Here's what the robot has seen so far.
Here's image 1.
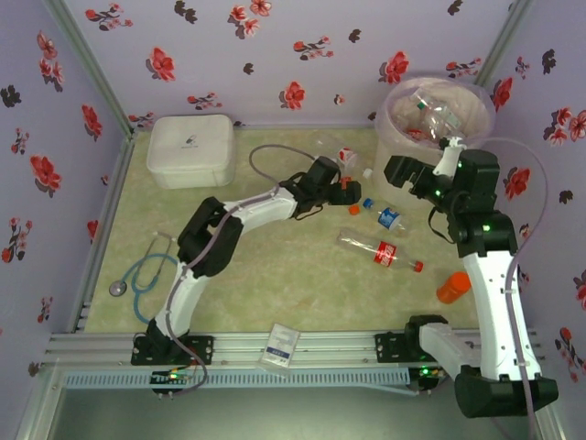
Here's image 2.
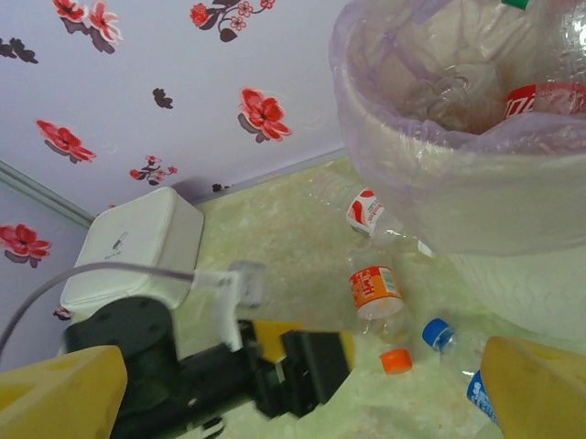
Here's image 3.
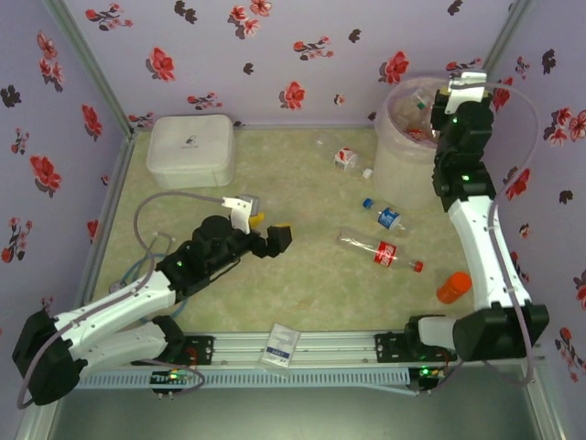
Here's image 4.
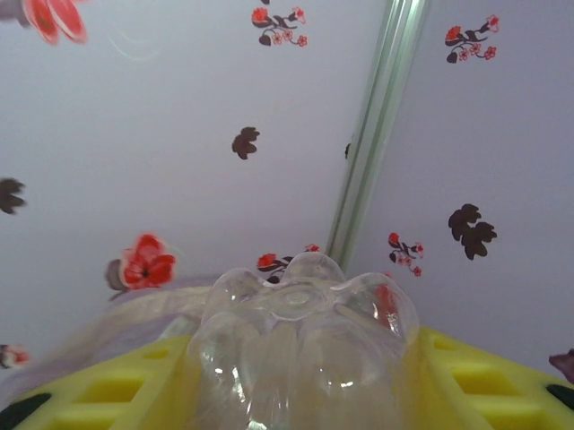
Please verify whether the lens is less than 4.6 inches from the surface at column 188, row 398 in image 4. Yes.
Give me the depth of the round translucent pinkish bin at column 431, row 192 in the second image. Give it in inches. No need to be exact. 7
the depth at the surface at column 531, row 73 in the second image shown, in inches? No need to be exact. 12
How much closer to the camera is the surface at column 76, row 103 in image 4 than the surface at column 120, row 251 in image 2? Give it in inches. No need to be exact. 12
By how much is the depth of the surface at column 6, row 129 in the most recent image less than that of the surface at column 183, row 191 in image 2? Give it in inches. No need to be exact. 18
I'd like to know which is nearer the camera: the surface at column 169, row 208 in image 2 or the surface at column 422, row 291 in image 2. surface at column 422, row 291 in image 2
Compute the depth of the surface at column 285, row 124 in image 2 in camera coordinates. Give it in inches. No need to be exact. 25
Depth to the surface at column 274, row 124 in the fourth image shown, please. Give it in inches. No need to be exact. 17
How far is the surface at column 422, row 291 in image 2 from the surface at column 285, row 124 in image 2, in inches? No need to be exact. 14
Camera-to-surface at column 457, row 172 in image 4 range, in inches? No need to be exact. 15
